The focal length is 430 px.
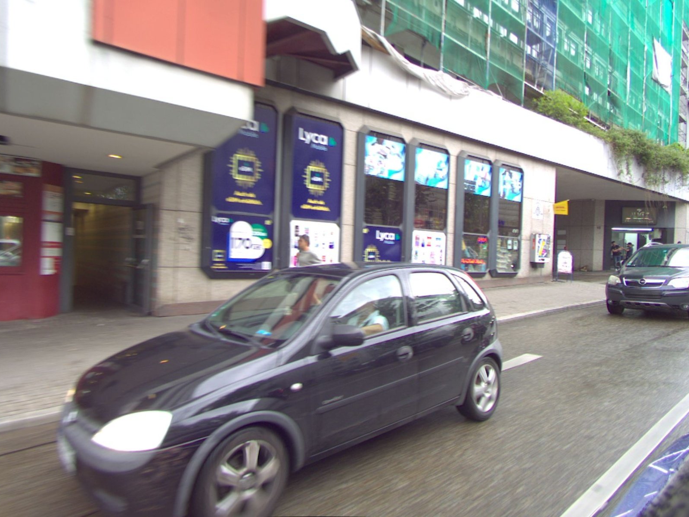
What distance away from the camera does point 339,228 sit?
35.0 feet

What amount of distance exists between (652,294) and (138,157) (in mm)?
11056

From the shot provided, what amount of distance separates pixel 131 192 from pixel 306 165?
3933mm

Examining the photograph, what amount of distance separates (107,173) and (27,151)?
1.84 metres

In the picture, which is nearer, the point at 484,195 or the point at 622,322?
the point at 622,322

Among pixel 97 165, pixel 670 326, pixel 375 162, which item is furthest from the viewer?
pixel 375 162

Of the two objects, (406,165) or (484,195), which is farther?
(484,195)

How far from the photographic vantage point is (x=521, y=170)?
15.5 meters

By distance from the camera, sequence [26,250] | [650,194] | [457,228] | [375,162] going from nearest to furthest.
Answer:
1. [26,250]
2. [375,162]
3. [457,228]
4. [650,194]

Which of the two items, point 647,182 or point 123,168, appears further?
point 647,182

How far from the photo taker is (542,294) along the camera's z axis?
44.4 ft

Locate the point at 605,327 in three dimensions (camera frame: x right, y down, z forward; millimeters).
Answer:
(5173, 1317, 8837)

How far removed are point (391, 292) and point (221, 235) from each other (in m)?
5.90

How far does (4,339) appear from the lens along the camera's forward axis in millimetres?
5975

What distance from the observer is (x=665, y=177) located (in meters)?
23.2

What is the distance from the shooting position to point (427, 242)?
41.7 feet

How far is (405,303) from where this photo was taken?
4.45 metres

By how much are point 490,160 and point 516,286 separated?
13.8 ft

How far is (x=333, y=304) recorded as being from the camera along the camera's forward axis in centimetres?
428

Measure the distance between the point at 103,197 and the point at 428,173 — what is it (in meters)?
8.52

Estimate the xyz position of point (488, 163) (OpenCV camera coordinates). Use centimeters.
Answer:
(470, -300, 1431)

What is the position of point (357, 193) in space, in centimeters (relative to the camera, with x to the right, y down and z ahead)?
(33, -163, 1114)

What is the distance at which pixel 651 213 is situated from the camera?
21754 millimetres
